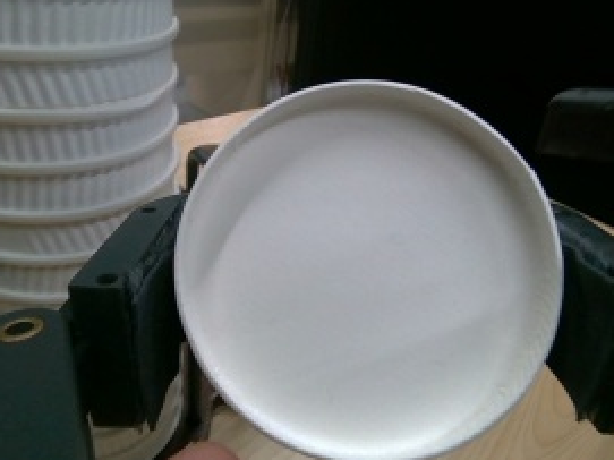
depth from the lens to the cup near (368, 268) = 87 mm
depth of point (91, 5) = 115 mm
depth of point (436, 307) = 86 mm
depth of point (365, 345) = 85 mm
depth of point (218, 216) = 87 mm
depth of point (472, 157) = 89 mm
